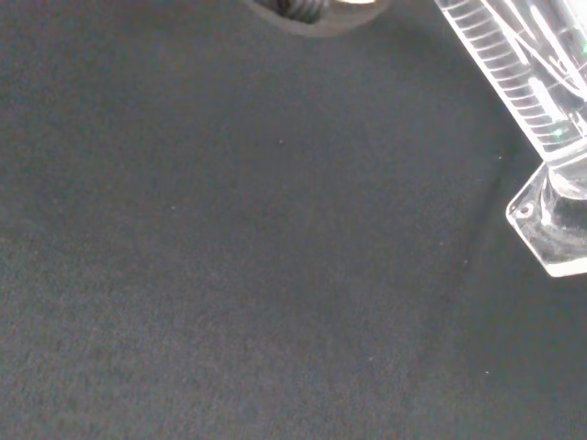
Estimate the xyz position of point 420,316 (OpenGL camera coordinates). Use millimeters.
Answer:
(64, -50, -289)

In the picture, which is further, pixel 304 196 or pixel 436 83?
pixel 436 83

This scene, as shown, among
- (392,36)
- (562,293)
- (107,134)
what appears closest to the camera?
(107,134)

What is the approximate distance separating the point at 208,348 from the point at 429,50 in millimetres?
181

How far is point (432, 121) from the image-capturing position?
11.27 inches

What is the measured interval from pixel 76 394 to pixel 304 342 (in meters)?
0.101

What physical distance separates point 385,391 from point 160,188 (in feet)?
0.493

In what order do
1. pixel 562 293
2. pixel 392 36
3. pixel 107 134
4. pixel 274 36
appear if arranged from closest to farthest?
1. pixel 107 134
2. pixel 274 36
3. pixel 392 36
4. pixel 562 293

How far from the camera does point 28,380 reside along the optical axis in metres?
0.227

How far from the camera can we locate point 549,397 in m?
0.321

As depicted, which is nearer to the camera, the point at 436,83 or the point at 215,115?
the point at 215,115

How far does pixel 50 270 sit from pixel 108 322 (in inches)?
1.24

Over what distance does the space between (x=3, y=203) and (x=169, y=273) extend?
7.0 centimetres

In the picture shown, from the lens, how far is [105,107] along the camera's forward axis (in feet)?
0.763

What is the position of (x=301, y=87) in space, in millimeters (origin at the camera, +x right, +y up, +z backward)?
(2, 62, -261)

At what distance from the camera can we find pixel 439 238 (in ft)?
0.956

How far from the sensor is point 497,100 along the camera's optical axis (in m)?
0.300

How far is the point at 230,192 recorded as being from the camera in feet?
0.828

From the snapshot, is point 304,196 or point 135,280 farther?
point 304,196

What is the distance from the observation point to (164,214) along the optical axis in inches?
9.56

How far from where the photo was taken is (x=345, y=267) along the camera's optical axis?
27.4cm

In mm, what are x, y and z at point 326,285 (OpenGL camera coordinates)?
(14, -31, -270)

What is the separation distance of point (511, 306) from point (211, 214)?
17.4 cm
